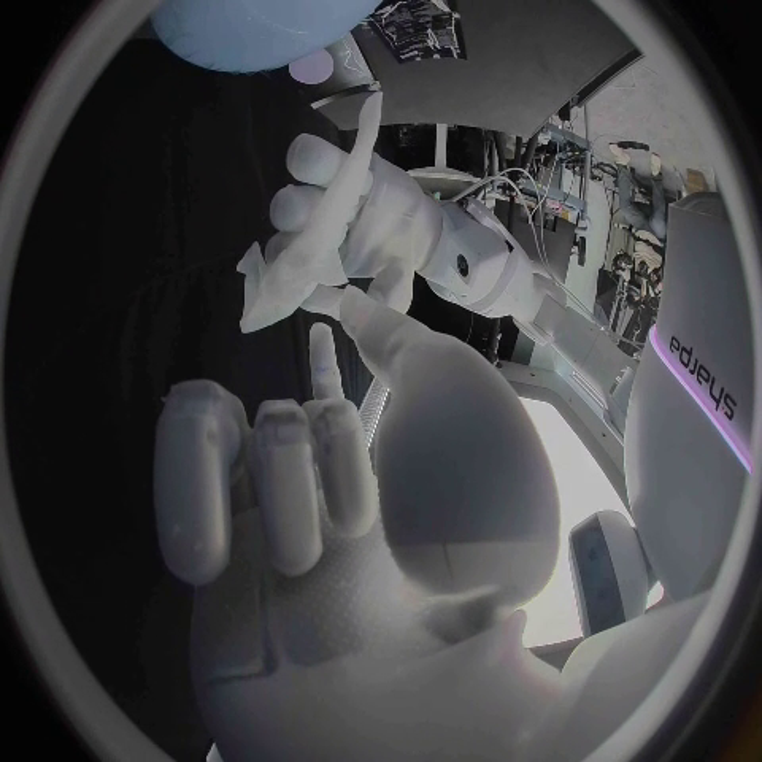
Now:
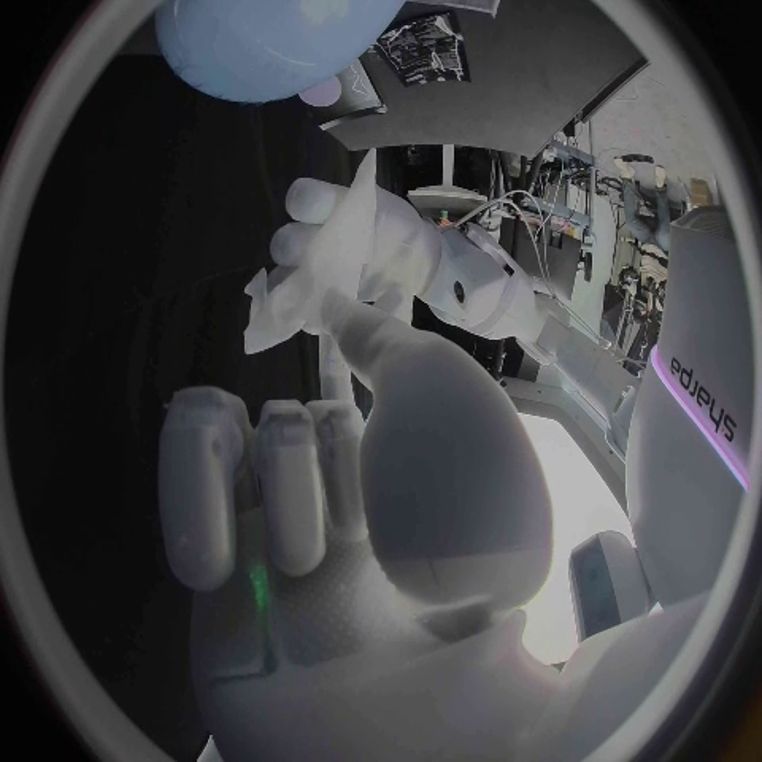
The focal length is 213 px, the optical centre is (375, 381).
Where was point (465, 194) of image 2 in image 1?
[458, 176]
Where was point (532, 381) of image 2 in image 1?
[525, 364]
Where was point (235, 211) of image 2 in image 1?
[224, 195]
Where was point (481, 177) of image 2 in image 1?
[475, 159]
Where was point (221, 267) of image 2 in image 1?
[210, 252]
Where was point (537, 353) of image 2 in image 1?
[534, 332]
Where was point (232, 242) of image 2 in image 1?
[221, 226]
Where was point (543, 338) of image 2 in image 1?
[540, 318]
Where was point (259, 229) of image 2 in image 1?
[249, 212]
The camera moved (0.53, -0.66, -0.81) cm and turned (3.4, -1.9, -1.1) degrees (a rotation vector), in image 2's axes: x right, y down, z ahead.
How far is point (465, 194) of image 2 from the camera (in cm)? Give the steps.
In image 1: (458, 176)
Lens distortion: too large to triangulate
Estimated depth ≈ 113.9 cm
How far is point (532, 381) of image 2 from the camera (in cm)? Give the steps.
In image 1: (525, 364)
Lens distortion: too large to triangulate
Estimated depth ≈ 255.9 cm
